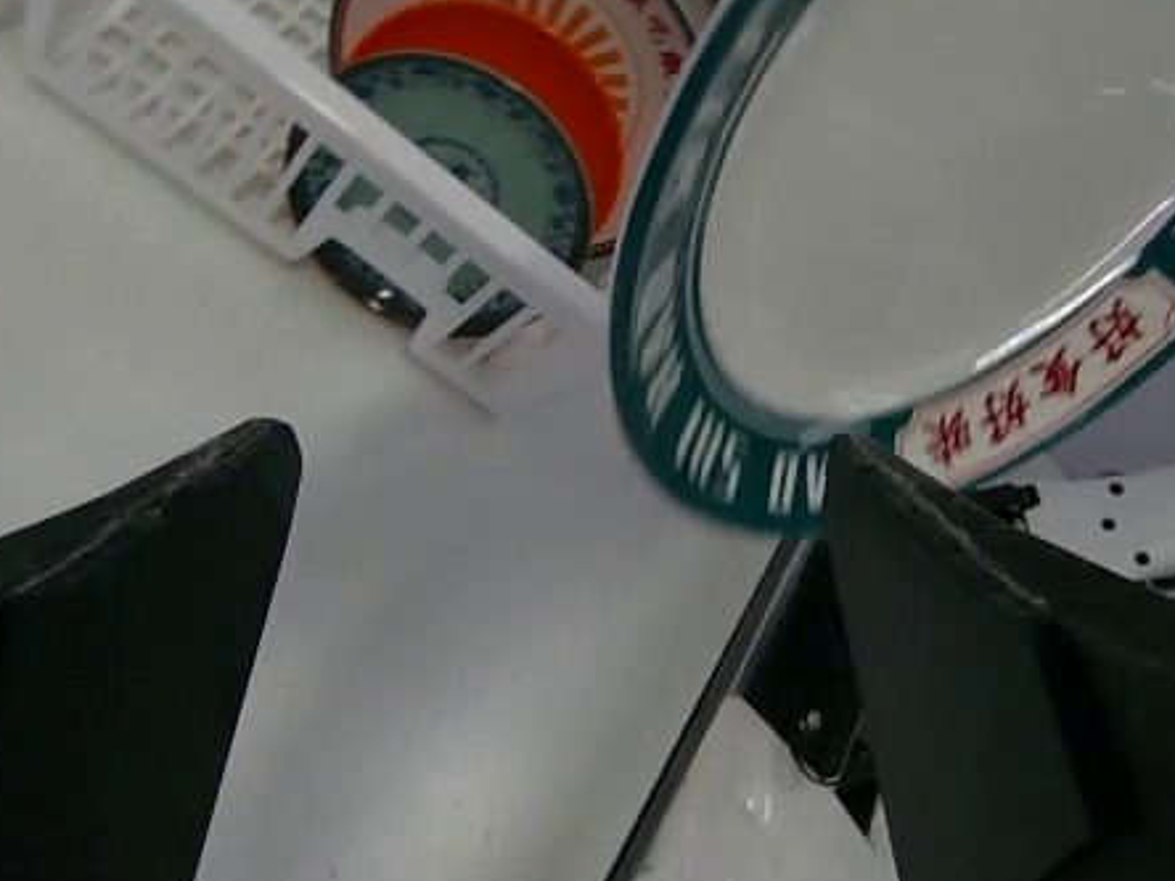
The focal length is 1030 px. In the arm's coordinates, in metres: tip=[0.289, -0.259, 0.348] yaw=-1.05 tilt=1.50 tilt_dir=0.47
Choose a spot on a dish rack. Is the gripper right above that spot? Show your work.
Dish rack: at (199, 91)
Spot straight below the gripper: (96, 787)
Error right in the image ≈ -0.042 m, after correcting for the viewing angle (in raw pixels, the point is right of the landing spot)
Error up in the image ≈ 0.305 m
Image right, in the arm's axes = (cos(yaw), sin(yaw)) = (cos(-1.05), sin(-1.05)) = (0.498, -0.867)
Image up, in the arm's axes = (-sin(yaw), cos(yaw)) = (0.867, 0.498)
Move = error right × image right + error up × image up = -0.042 × (0.498, -0.867) + 0.305 × (0.867, 0.498) = (0.244, 0.188) m
Target = tip + move = (0.289, -0.259) + (0.244, 0.188) = (0.533, -0.071) m
Length of the move = √(0.244² + 0.188²) = 0.308 m
Lined up (within 0.02 m)? 0.308 ≥ 0.02, so no
